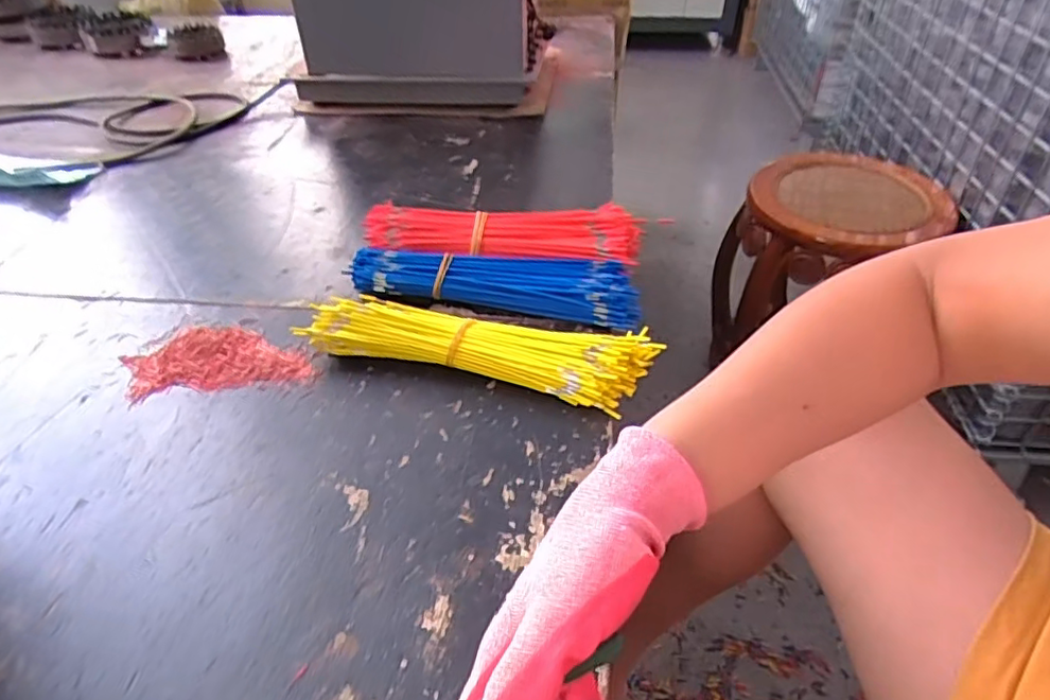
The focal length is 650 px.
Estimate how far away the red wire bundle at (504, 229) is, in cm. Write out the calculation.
Endpoints: (363, 220), (642, 235)
Real size ≈ 26.5 cm
Size in the image = √((642 - 363)² + (235 - 220)²) = 279 px
Depth = focal length × real size / size in the image = 650 × 26.5 / 279 = 61.7 cm
